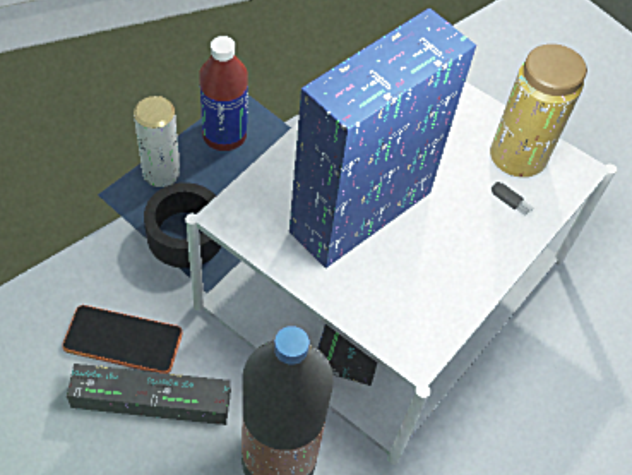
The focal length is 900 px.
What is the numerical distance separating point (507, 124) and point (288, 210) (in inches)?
10.04

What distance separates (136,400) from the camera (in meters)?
1.046

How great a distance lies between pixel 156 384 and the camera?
1.059 metres

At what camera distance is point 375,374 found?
1.118 meters

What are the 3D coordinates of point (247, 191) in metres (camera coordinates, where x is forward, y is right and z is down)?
(1.026, -0.078, -0.052)

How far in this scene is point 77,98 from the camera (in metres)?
2.510

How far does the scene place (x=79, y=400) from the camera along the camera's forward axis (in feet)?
3.442

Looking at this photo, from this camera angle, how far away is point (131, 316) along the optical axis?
3.738 feet

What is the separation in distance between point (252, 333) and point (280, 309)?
50 mm

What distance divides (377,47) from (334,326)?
0.285 m

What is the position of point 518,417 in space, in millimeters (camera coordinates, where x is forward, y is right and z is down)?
(1112, 246, 220)

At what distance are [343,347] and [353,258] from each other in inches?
6.31

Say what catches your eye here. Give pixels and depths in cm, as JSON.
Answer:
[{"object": "jar", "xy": [538, 110], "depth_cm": 96.6}, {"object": "can", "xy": [158, 141], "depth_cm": 117.9}, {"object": "box", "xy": [375, 134], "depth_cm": 83.2}]

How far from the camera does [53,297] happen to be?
1.155 metres

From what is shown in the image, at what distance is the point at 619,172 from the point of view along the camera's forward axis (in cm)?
133.6
